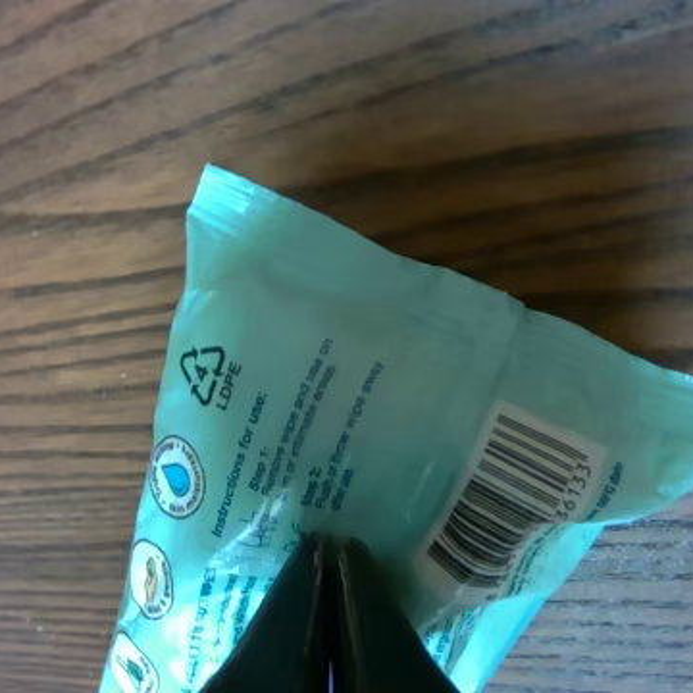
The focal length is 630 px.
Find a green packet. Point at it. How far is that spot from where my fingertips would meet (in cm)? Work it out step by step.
Where the fingertips would meet: at (327, 573), depth ~ 9.5 cm
Green packet: at (393, 412), depth ~ 9.0 cm
Ahead = object depth - fingertip depth = 9.0 - 9.5 = -0.5 cm
Right of the fingertips ~ 0.9 cm
Down from the fingertips ~ -2.5 cm
Total distance = sqrt(ahead**2 + right**2 + down**2) = sqrt((-0.5)**2 + 0.9**2 + (-2.5)**2) = 2.7 cm
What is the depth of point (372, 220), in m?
0.099
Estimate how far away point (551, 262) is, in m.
0.094
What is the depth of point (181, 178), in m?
0.104
